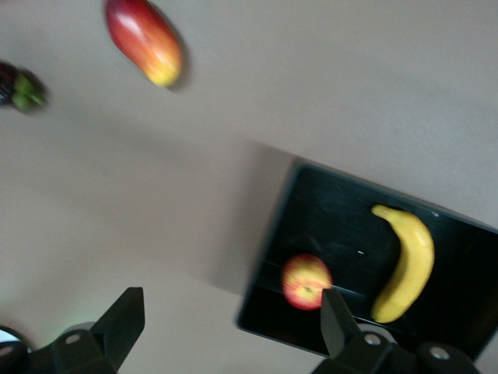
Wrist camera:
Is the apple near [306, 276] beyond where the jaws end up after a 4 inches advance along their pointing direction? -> Yes
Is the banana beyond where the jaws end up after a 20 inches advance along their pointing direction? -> No
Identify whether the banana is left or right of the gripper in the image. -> Right
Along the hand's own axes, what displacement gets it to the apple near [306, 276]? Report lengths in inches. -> 3.4 inches to the right, then 3.1 inches down, then 9.8 inches forward
